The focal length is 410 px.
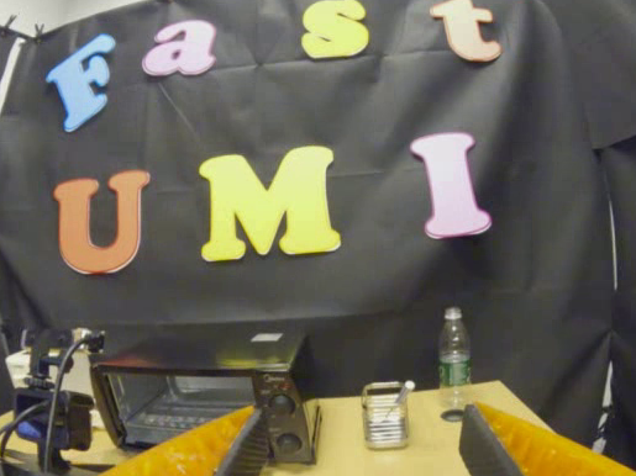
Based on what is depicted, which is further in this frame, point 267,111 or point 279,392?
point 267,111

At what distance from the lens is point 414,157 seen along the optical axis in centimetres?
100.2

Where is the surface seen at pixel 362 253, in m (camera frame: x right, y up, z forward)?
(0.110, -0.043, 0.980)

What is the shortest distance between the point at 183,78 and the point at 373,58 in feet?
1.841

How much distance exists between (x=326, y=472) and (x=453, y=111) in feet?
3.331

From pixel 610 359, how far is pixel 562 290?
0.297 meters

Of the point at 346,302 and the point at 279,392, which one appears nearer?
the point at 279,392

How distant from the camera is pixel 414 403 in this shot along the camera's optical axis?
0.771m

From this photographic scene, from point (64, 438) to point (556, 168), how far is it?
122.2cm

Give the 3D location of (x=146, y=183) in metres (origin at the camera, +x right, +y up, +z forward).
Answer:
(-0.475, 0.175, 1.018)

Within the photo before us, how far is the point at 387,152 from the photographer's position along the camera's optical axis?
3.324 ft

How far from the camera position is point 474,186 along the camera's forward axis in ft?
3.157

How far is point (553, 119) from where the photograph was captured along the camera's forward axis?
944mm

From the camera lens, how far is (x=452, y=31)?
1.022 meters

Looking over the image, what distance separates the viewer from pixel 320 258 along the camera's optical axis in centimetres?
99.1

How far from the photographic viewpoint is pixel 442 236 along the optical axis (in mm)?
961

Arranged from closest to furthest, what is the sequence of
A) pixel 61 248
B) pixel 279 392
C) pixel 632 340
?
1. pixel 279 392
2. pixel 632 340
3. pixel 61 248

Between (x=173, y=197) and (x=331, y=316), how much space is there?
547 millimetres

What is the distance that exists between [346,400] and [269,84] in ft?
3.165

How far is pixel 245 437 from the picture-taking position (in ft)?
0.404

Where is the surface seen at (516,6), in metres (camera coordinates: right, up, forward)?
(0.641, 0.914, 1.007)

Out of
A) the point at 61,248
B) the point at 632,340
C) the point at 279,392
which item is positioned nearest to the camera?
the point at 279,392
